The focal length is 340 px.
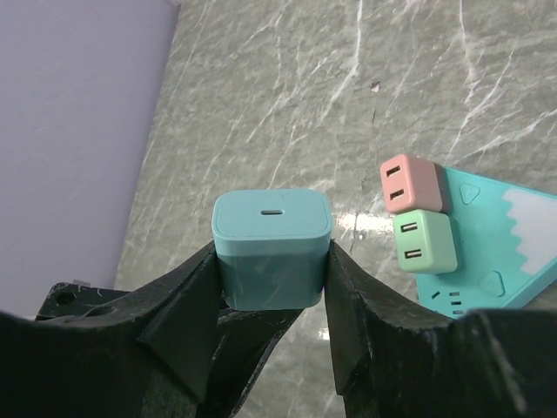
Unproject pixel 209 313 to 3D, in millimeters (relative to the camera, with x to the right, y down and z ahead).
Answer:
(-26, 37, 118)

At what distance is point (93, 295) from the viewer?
16.8 cm

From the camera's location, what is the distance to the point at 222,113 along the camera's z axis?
0.541 meters

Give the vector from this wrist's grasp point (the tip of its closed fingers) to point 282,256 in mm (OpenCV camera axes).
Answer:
(4, -1, -24)

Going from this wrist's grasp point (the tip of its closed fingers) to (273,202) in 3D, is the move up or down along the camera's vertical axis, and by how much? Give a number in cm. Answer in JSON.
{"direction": "up", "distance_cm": 2.0}

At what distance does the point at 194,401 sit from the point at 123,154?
0.708m

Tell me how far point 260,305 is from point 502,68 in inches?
11.39

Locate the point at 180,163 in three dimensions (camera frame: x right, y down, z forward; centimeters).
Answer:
(-18.1, -7.6, 59.4)

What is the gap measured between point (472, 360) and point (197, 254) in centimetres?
10.6

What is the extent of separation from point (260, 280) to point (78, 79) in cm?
69.8

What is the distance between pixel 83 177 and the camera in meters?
0.662

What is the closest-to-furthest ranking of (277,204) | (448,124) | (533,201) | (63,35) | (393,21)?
(277,204) → (533,201) → (448,124) → (393,21) → (63,35)

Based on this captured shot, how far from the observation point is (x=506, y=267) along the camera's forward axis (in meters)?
0.220

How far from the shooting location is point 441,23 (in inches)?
13.00

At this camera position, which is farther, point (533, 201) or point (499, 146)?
point (499, 146)

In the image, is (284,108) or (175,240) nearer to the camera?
(284,108)

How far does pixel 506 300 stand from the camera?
21.7cm

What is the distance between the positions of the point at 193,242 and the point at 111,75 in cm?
42.0

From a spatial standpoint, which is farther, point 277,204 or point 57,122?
point 57,122

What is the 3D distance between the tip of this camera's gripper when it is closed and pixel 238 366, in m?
0.062

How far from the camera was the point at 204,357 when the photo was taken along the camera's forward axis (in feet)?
0.371

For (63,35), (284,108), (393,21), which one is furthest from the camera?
(63,35)

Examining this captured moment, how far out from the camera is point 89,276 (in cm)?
67.8

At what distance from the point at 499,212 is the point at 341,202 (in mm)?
160

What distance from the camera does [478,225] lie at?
237 millimetres

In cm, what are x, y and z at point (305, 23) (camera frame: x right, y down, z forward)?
(2.7, -24.7, 45.8)

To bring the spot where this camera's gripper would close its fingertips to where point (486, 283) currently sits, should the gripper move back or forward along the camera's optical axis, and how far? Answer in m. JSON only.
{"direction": "forward", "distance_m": 0.077}
